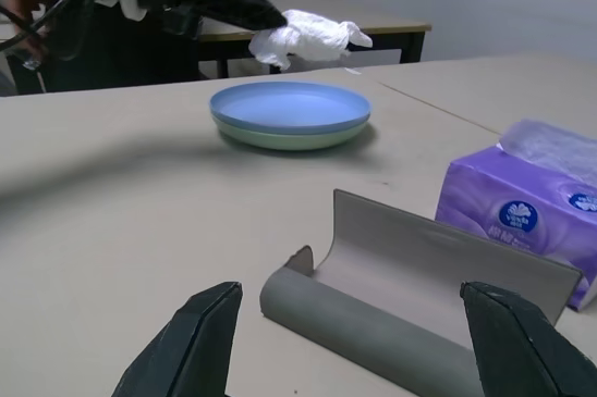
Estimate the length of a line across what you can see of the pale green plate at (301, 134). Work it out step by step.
True size ≈ 14.3 cm
Edge pixels: (224, 132), (353, 137)
Apparent size = √((353 - 224)² + (137 - 132)²) = 129 px
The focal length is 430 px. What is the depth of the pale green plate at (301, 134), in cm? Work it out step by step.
Depth = focal length × true size / apparent size = 430 × 14.3 / 129 = 47.7 cm
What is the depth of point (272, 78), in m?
0.706
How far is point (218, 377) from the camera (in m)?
0.106
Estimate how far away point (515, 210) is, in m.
0.286
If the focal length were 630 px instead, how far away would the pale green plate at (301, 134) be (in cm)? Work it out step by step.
Depth = focal length × true size / apparent size = 630 × 14.3 / 129 = 69.8 cm
